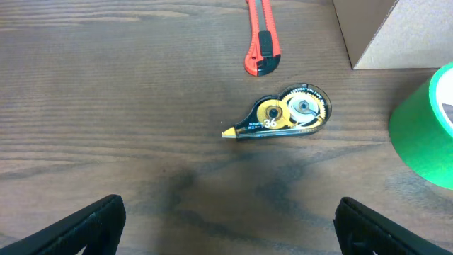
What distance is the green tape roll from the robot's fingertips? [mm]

approximately 164 mm

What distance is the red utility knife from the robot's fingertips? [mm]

approximately 191 mm

